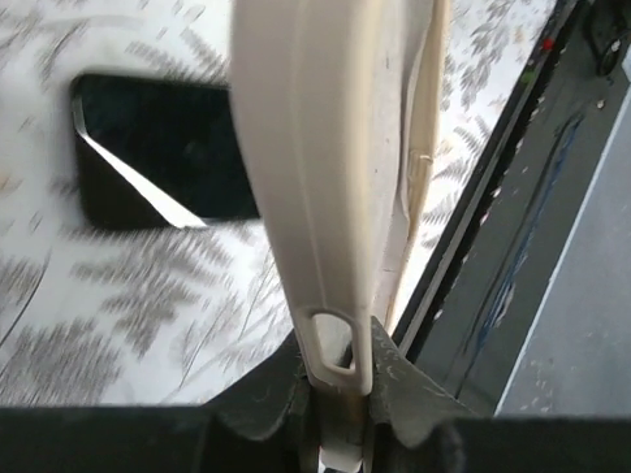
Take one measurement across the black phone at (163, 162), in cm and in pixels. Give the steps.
True span ≈ 6.7 cm
Opposite edges: (160, 81), (167, 225)
Apparent span = √((167 - 160)² + (225 - 81)²) = 144 px
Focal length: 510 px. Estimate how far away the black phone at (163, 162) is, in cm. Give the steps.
Depth = focal length · true span / apparent span = 510 · 6.7 / 144 = 23.7 cm
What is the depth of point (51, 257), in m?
0.217
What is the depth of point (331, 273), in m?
0.072
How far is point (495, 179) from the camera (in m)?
0.414
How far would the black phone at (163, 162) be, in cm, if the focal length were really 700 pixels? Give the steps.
Depth = focal length · true span / apparent span = 700 · 6.7 / 144 = 32.6 cm
